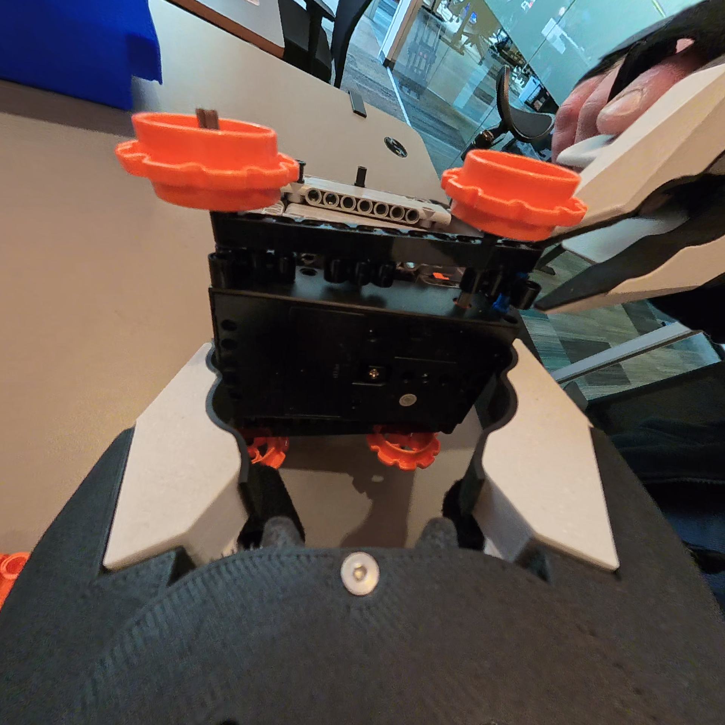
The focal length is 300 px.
Input: Point (372,404) vs point (100,522), which is nearer the lens?
Output: Point (100,522), by the look of it.
Input: Along the camera's optical axis, how much farther is point (680,482) than point (245,428), in centimetres?
Output: Around 11cm, I think.
Input: Which one is closer up, point (194,215) or point (718,691)?
Output: Should be point (718,691).
Input: Point (83,180) is how far from the camera, in centimetres?
Output: Looks like 18cm.
Input: I'd like to know the distance between point (245,428) and point (100,522). Report lengths in centimetres.
Output: About 7cm apart.
